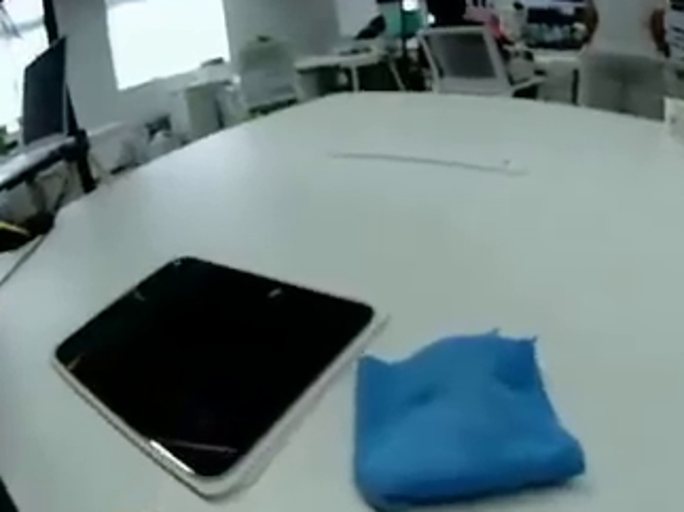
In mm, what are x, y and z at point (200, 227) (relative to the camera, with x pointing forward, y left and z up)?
(484, 159, 35)

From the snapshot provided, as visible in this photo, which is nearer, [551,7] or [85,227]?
[85,227]

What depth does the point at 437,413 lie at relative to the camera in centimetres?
18.9

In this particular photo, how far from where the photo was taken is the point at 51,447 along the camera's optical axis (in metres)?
0.22

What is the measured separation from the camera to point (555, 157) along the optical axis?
568 millimetres

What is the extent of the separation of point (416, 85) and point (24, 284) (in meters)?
4.11

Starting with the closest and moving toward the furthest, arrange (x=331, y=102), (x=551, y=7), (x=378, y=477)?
(x=378, y=477)
(x=331, y=102)
(x=551, y=7)

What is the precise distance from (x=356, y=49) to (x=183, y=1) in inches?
96.19

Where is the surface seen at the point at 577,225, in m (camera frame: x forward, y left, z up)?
(0.378, -0.217, 0.035)

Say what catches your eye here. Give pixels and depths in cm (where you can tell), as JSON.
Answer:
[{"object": "mirror", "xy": [217, 358]}, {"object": "cloth", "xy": [460, 419], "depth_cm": 18.1}]

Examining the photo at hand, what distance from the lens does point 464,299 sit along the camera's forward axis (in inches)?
11.67

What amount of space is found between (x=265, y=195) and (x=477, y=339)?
0.38m

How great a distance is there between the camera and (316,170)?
60.4 cm

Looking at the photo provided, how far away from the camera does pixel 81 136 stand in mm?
960

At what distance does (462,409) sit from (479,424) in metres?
0.01

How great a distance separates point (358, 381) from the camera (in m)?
0.23

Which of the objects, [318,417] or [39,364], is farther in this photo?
[39,364]

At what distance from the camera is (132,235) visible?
0.51 meters
